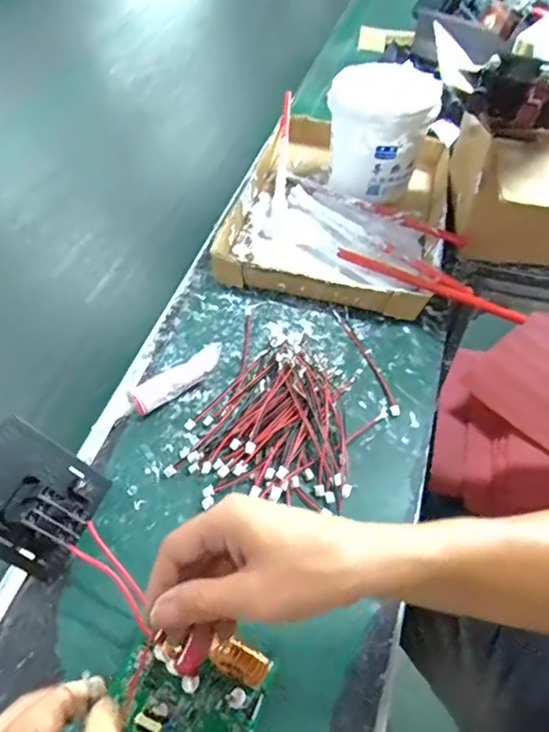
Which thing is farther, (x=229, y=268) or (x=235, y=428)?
(x=229, y=268)

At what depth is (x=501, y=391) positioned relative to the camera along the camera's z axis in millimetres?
1025

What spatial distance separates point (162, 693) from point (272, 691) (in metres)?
0.07

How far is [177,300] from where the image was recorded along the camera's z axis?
0.56m

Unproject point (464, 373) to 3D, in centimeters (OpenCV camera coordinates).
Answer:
(38.5, 1.4, 105.8)

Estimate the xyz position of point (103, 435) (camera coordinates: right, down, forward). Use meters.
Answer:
(-0.151, 0.062, 0.454)

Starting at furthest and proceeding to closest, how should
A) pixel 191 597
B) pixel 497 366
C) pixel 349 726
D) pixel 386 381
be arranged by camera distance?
pixel 497 366 → pixel 386 381 → pixel 349 726 → pixel 191 597

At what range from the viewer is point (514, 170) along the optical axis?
47.7 cm

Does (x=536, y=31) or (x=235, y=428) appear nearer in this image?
(x=235, y=428)

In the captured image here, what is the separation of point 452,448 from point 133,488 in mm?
717

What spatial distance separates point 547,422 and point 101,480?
0.85 meters

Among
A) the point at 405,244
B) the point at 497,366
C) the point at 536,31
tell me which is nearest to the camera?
the point at 405,244

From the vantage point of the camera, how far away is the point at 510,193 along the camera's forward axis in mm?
470

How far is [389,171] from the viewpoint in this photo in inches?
25.39

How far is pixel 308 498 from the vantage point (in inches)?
16.51

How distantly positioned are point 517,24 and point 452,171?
0.928ft

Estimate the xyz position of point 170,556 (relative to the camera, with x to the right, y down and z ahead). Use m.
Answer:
(-0.058, 0.106, 0.286)

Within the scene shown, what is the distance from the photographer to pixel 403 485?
43.2cm

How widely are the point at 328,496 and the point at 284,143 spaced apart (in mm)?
516

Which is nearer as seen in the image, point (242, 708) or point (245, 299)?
point (242, 708)

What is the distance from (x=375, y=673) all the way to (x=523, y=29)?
0.85 m

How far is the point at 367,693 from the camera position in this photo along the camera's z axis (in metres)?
0.34

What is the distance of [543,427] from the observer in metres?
0.98
